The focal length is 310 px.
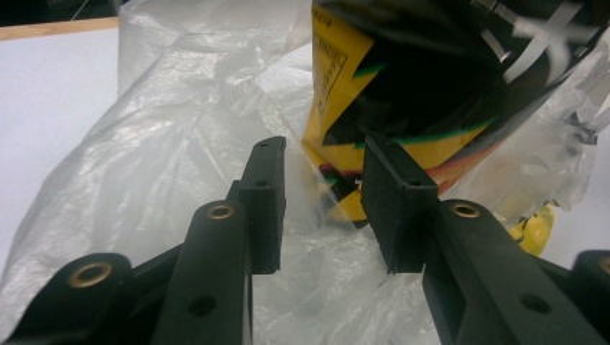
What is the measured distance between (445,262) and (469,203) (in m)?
0.018

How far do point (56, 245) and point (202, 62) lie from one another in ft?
0.621

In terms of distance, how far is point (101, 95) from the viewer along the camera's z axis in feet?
0.829

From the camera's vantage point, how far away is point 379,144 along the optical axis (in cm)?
10.2

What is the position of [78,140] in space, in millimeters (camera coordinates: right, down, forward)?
(-159, -22, 218)

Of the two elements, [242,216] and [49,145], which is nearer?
[242,216]

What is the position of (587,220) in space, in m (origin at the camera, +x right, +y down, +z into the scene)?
(0.237, 0.041, 0.258)

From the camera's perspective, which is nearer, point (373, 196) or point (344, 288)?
point (373, 196)

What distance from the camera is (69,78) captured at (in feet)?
0.853

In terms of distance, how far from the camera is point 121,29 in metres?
0.323

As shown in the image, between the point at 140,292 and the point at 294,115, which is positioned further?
the point at 294,115

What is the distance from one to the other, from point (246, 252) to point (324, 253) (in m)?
0.125

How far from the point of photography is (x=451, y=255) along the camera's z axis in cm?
6.4

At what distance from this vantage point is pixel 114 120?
22.9cm

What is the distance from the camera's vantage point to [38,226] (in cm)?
17.2

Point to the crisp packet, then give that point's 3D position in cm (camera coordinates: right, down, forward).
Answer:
(402, 92), at (3.9, -3.1, 12.3)

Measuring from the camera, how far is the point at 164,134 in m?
0.225

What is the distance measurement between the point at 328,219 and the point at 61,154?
0.182m
